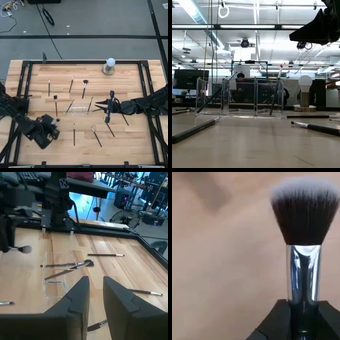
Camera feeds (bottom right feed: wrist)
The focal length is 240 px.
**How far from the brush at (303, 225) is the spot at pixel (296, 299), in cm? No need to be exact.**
Straight line: 3 cm.

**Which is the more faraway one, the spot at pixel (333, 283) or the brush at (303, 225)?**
The spot at pixel (333, 283) is more distant.

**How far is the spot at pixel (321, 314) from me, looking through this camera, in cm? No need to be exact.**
About 9 cm.

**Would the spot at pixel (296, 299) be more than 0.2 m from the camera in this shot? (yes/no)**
No.

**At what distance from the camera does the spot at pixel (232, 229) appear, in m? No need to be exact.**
0.15 m, roughly.

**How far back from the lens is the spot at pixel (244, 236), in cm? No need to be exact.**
Somewhere near 15 cm.

